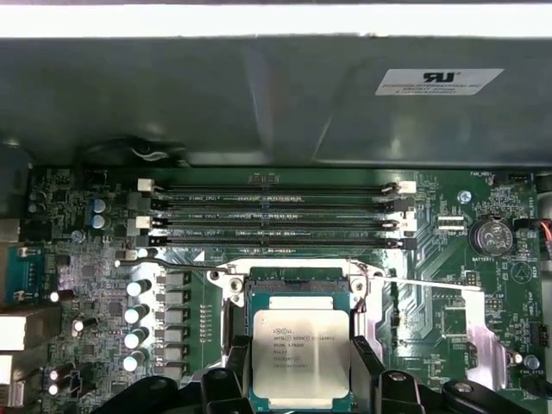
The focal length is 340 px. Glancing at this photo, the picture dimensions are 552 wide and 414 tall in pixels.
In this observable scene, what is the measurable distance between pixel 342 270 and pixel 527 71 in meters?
0.132

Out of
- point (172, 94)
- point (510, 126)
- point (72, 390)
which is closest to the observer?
point (172, 94)

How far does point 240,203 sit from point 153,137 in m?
0.063

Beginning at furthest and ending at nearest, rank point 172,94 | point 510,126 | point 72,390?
point 72,390 > point 510,126 > point 172,94

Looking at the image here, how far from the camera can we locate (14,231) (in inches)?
6.98

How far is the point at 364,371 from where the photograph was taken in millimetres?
123

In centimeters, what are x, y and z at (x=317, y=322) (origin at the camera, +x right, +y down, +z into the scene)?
(1.8, 4.8, 14.8)

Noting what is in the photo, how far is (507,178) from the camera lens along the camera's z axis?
7.95 inches

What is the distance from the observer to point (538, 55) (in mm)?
80

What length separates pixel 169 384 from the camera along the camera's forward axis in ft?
0.333

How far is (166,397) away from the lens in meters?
0.096

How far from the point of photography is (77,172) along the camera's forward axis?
20.3 cm

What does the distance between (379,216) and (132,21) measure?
0.168 meters

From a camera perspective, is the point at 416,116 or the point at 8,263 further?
the point at 8,263

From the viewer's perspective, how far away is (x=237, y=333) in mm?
193

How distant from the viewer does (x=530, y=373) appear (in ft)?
0.634

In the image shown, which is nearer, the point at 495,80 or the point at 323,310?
the point at 495,80

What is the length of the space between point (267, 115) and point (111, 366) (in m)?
0.170

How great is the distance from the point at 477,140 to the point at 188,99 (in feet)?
0.414

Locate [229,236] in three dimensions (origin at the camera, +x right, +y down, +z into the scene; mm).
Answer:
(-27, 15, 199)

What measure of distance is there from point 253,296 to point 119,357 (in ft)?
0.337

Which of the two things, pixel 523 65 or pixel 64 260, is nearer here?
pixel 523 65

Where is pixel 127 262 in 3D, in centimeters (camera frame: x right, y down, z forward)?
(-8.7, 3.0, 19.8)
